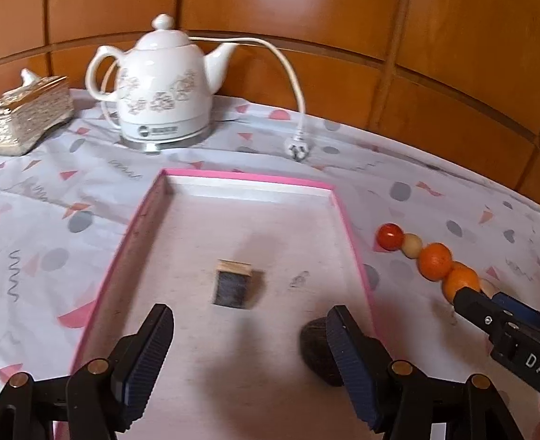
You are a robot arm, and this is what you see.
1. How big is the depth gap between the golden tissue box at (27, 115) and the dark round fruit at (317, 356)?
The golden tissue box at (27, 115) sits 180 millimetres further back.
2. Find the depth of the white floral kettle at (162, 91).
That's 338 millimetres.
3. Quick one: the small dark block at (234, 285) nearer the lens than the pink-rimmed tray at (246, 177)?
yep
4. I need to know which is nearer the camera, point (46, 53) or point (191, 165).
Looks like point (191, 165).
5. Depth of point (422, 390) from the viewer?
63 millimetres from the camera.
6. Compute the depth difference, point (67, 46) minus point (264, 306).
I'd say 255 millimetres.
